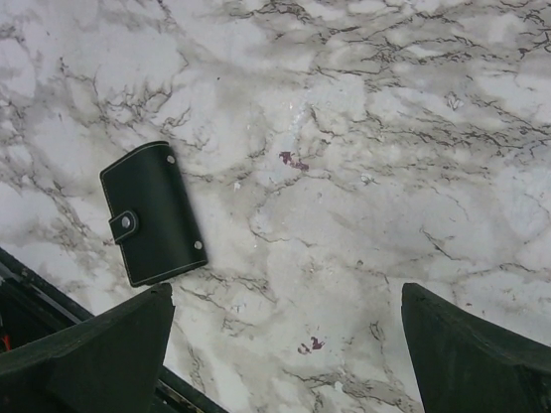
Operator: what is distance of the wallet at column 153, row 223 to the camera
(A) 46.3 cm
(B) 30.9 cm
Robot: B
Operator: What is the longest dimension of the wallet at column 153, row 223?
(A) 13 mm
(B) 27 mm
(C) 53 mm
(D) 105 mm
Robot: D
